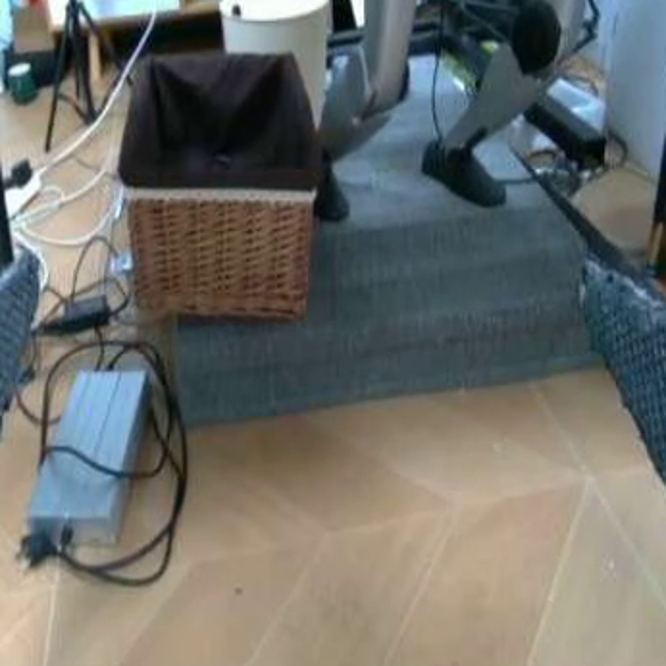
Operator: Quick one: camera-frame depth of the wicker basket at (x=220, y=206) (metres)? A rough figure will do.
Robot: Approximately 0.99 metres.
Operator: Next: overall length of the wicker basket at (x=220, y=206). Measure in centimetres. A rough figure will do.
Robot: It's about 29 centimetres long.
